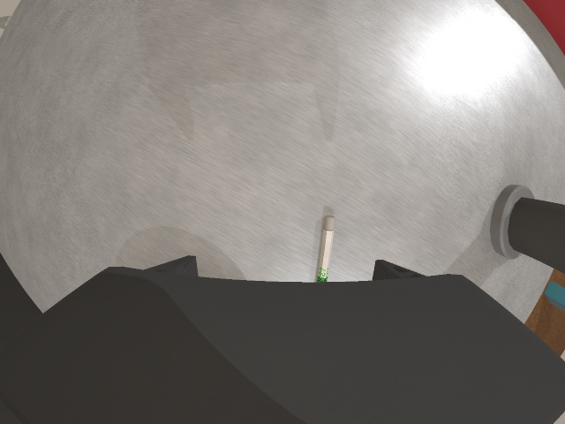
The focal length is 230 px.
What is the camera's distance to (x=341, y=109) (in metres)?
0.18

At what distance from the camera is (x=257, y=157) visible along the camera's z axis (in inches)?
7.55

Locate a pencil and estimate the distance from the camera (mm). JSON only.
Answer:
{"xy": [326, 248], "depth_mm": 193}

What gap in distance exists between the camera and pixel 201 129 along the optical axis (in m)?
0.19

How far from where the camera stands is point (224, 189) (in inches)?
7.75

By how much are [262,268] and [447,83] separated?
0.27 meters

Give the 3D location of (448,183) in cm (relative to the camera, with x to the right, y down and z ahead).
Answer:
(16.3, -2.8, 18.7)

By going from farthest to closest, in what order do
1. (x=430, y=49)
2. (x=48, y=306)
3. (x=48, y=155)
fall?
(x=48, y=306) > (x=48, y=155) > (x=430, y=49)

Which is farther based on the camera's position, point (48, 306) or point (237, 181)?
point (48, 306)

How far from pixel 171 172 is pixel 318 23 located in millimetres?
200

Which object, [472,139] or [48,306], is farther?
[48,306]

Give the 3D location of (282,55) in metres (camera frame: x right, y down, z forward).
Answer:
(0.000, -0.141, 0.176)

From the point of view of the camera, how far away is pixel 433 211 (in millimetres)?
192

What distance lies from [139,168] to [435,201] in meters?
0.29

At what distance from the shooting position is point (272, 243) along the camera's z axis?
203 millimetres

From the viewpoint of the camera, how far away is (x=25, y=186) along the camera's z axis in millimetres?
208

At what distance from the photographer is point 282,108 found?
0.605 feet

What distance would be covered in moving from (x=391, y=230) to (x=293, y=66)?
0.566 feet
